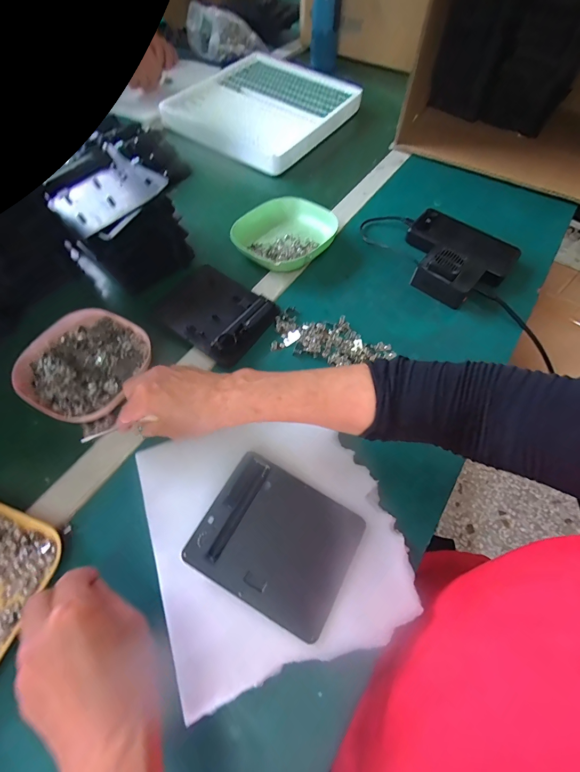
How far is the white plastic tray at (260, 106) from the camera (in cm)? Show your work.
Endpoints: (160, 114), (362, 89)
Real size ≈ 41.3 cm
Apparent size = √((362 − 160)² + (114 − 89)²) = 204 px
Focal length ≈ 350 px
Distance = focal length × real size / apparent size = 350 × 41.3 / 204 = 70.9 cm
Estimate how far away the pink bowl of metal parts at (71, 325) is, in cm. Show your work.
Endpoints: (118, 315), (43, 414)
Real size ≈ 14.7 cm
Apparent size = √((118 − 43)² + (414 − 315)²) = 124 px
Distance = focal length × real size / apparent size = 350 × 14.7 / 124 = 41.5 cm
